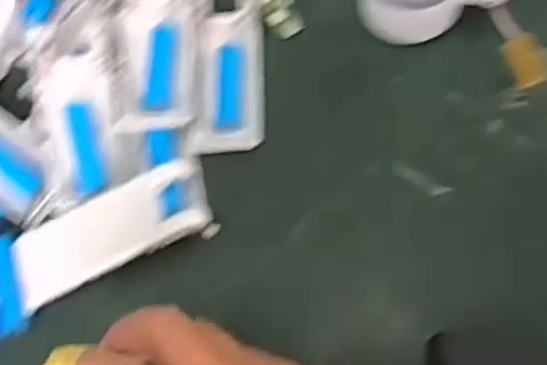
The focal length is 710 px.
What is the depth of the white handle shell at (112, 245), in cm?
37.8
